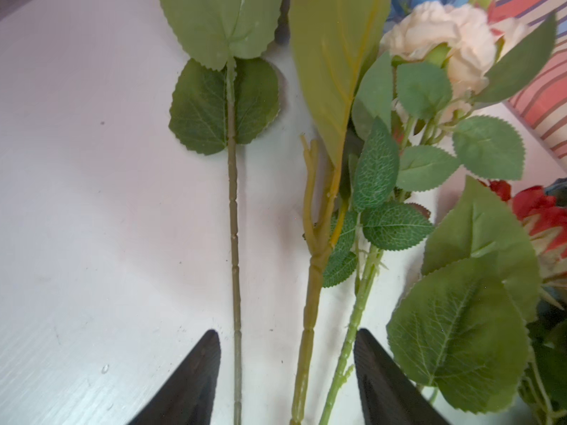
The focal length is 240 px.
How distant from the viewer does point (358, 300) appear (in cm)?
15.3

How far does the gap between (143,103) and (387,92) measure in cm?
15.6

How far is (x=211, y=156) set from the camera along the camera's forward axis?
15.9 centimetres

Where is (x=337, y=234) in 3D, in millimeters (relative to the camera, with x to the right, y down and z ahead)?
(31, 12, 134)

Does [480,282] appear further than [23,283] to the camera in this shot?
Yes

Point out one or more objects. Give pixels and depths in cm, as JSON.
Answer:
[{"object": "big leaf", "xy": [460, 331], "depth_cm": 14.8}]

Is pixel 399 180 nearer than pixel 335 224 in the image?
No

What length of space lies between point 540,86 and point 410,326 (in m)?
0.284

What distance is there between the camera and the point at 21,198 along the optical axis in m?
0.130

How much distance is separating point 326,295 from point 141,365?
11.5cm

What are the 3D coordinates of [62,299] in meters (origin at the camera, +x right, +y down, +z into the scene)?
(-0.116, 0.043, 0.128)

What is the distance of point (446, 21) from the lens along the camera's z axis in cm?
13.8

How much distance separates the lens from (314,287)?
127 mm

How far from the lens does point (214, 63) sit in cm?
14.8

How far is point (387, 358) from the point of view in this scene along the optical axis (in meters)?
0.075

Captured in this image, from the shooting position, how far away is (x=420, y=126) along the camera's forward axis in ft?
0.555

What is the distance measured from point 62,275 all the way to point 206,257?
0.240ft

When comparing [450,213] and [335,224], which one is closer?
[335,224]
